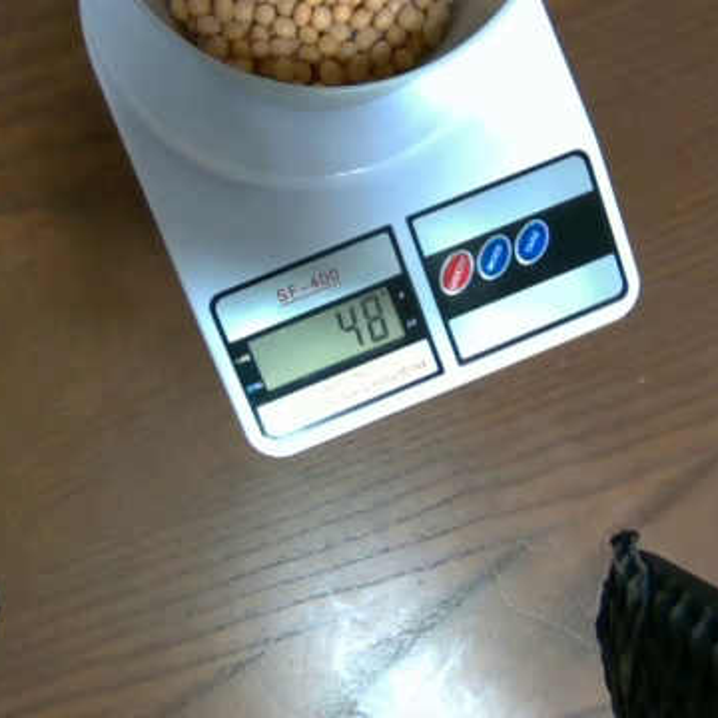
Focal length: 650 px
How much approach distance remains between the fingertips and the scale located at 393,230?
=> 148 millimeters
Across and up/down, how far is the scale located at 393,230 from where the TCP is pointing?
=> right 33 millimeters, then up 14 millimeters
